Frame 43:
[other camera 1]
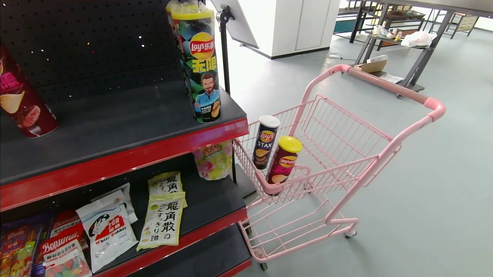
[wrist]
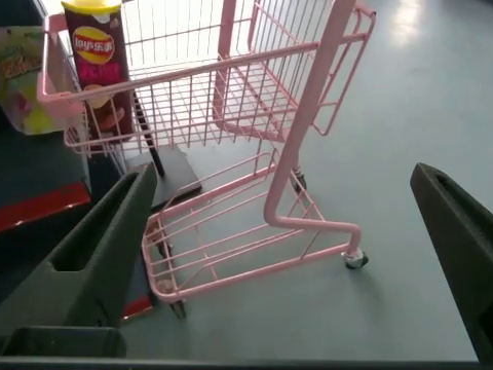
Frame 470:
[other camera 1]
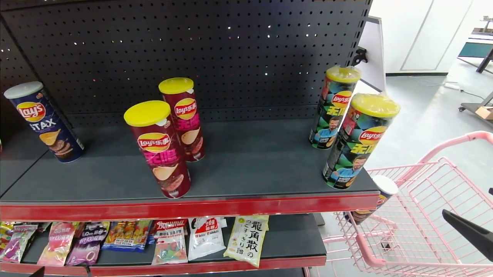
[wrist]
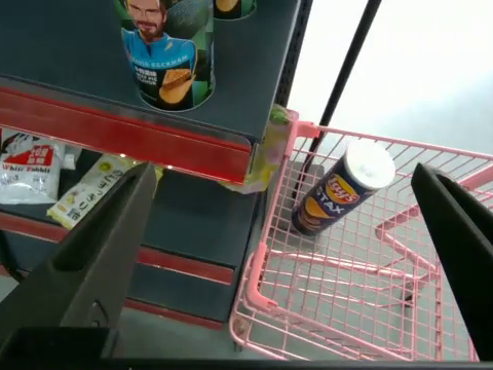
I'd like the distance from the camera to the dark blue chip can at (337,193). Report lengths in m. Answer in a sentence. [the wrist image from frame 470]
The dark blue chip can at (337,193) lies at roughly 0.45 meters from the camera.
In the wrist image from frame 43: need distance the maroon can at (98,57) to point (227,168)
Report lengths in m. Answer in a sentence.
The Euclidean distance from the maroon can at (98,57) to point (227,168) measures 0.90 meters.
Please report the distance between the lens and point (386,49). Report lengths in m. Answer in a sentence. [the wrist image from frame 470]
The distance from the camera to point (386,49) is 1.82 meters.
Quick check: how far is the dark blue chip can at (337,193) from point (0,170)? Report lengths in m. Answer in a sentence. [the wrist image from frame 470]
The actual distance between the dark blue chip can at (337,193) and point (0,170) is close to 0.64 meters.
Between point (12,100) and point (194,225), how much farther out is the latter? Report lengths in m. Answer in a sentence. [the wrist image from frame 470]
Along the optical axis, point (194,225) lies beyond point (12,100) by 0.39 meters.
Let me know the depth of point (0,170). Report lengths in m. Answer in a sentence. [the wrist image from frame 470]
The camera depth at point (0,170) is 0.66 meters.
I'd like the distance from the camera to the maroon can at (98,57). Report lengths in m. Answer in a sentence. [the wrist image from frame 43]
From the lens, the maroon can at (98,57) is about 0.44 meters away.
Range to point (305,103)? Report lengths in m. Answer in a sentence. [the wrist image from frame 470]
The camera's distance to point (305,103) comes out to 1.51 meters.
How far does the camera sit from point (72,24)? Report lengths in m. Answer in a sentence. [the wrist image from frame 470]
Point (72,24) is at a depth of 0.32 meters.
